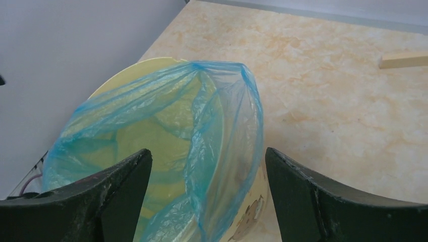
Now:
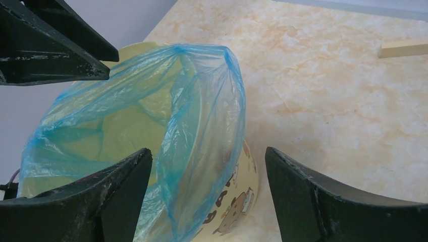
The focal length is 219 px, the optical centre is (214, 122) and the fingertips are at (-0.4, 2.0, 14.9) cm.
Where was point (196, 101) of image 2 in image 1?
[219, 117]
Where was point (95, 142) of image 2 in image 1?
[109, 152]
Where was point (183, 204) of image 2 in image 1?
[211, 214]
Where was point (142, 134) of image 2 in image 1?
[152, 144]
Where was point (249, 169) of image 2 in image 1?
[259, 177]
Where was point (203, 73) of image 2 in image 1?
[222, 90]
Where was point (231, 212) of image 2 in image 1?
[245, 219]
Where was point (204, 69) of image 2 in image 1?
[222, 85]
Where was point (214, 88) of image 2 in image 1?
[234, 104]
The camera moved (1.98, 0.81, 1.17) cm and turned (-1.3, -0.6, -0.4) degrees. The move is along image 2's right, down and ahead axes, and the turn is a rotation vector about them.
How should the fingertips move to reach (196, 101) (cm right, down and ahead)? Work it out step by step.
Same point in image 1: (219, 117)
Lens distortion: small
Corrected for the turn = (219, 117) rotated by (1.3, 0.6, 0.4) degrees = (221, 112)
Parallax in x = 221 - 196 = 25 px
Pixels from centre = 221 - 214 = 7 px
Depth = (focal length * move right - pixels from centre * move ahead) / parallax = (219 * 1.98 - 7 * 1.17) / 25 = (433.62 - 8.19) / 25 = 425.43 / 25 = 17.0 cm
Right of the camera = (x - centre x) * depth / focal length = (196 - 214) * 17.0 / 219 = -1.4 cm
Down from the camera = (y - centre y) * depth / focal length = (101 - 122) * 17.0 / 219 = -1.6 cm
Offset = (right, down, depth) - fingertips = (-1.4, -1.6, 17.0) - (-0.4, 2.0, 14.9) = (-1.0, -3.6, 2.1) cm
If I closed now, would that point be between the fingertips? no
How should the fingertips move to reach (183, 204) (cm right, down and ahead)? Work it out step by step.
Same point in image 1: (211, 214)
Lens distortion: small
Corrected for the turn = (211, 214) rotated by (1.3, 0.6, 0.4) degrees = (213, 208)
Parallax in x = 213 - 183 = 30 px
Pixels from centre = 213 - 214 = -1 px
Depth = (focal length * move right - pixels from centre * move ahead) / parallax = (219 * 1.98 - (-1) * 1.17) / 30 = (433.62 - (-1.17)) / 30 = 434.79 / 30 = 14.5 cm
Right of the camera = (x - centre x) * depth / focal length = (183 - 214) * 14.5 / 219 = -2.1 cm
Down from the camera = (y - centre y) * depth / focal length = (204 - 122) * 14.5 / 219 = 5.4 cm
Offset = (right, down, depth) - fingertips = (-2.1, 5.4, 14.5) - (-0.4, 2.0, 14.9) = (-1.7, 3.4, -0.4) cm
If I closed now, would that point be between the fingertips? no
